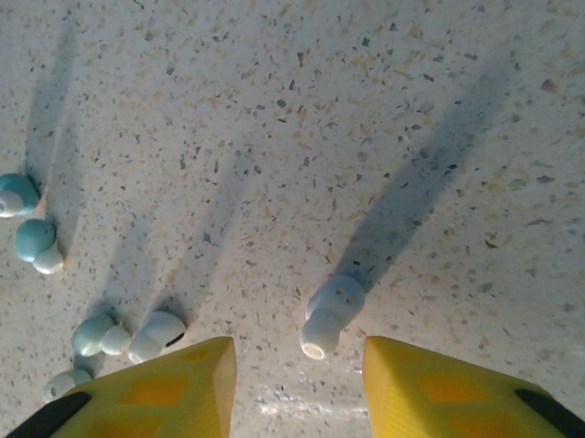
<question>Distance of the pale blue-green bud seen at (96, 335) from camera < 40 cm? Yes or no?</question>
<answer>yes</answer>
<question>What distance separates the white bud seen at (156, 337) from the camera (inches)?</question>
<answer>5.5 in</answer>
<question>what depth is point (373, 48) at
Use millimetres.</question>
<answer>109 mm</answer>
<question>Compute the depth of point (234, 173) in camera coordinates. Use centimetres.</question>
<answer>13.4 cm</answer>
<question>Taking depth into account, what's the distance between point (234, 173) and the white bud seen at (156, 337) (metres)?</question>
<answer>0.071 m</answer>
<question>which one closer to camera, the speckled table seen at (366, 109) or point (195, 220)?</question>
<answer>the speckled table seen at (366, 109)</answer>
